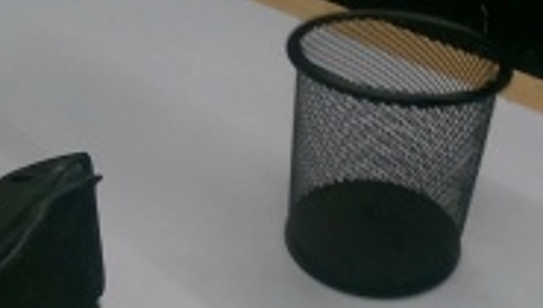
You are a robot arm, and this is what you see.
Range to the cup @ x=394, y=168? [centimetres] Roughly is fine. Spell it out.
Twenty-four centimetres

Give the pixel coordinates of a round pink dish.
No round pink dish in view

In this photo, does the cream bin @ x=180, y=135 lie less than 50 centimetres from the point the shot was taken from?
Not found

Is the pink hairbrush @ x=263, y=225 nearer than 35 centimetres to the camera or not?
No pink hairbrush in this image

